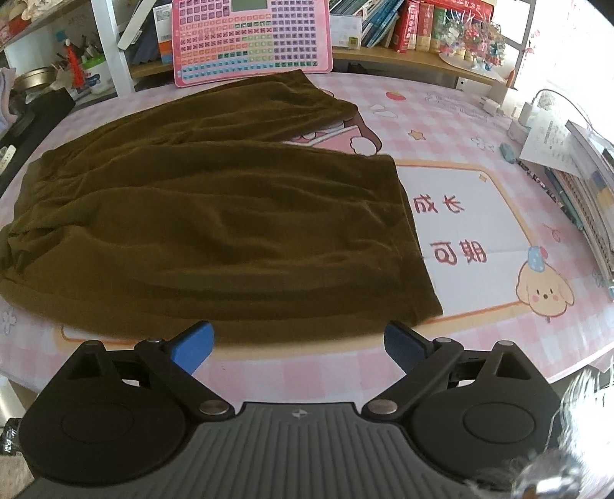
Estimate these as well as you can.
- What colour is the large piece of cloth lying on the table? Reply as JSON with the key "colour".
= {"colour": "brown"}
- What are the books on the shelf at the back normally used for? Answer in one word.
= Reading
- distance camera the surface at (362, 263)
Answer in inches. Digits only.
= 8.6
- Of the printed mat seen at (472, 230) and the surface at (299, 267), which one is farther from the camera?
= printed mat seen at (472, 230)
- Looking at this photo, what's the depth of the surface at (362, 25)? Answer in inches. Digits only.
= 17.8
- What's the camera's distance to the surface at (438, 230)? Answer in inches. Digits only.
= 10.1
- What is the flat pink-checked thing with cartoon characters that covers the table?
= It is a printed mat or table cover.
